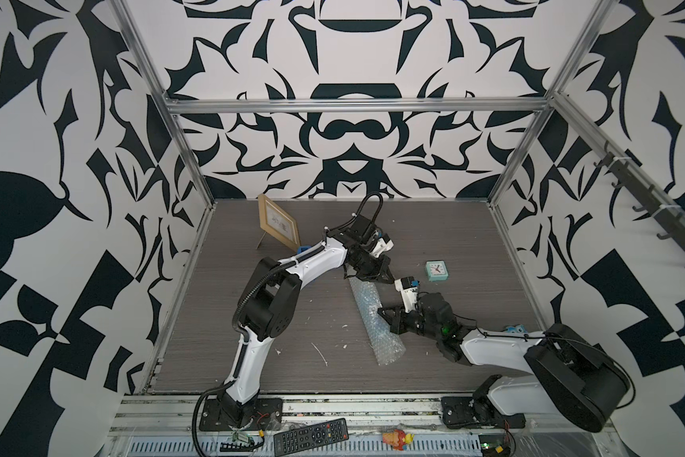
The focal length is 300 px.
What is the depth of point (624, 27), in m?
0.716
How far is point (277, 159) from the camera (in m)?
1.111
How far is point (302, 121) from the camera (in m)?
1.009
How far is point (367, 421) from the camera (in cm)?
74.6
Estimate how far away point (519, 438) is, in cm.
72.5
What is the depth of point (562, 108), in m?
0.861
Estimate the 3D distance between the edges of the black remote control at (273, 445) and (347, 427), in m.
0.177
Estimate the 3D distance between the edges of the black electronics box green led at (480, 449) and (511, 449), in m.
0.070
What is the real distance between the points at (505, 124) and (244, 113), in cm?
86.8
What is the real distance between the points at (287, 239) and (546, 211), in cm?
85.6
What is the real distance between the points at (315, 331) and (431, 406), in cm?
36.2
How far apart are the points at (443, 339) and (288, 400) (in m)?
0.428
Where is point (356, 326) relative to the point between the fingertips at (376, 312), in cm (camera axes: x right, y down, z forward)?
-5.6, 5.0, 3.2
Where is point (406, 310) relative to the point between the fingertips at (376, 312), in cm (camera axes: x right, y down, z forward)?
6.6, -2.7, -8.6
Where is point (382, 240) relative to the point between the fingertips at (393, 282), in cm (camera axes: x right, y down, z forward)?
-3.4, -12.3, -1.7
